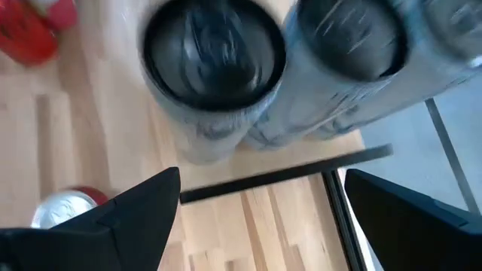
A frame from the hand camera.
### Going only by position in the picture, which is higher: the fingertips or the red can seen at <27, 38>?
the red can seen at <27, 38>

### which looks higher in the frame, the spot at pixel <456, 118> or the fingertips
the spot at pixel <456, 118>

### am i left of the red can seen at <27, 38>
no

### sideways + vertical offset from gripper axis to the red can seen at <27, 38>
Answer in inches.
left by 11.6 inches, up by 2.5 inches

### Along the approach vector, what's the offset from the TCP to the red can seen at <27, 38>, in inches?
9.5 inches

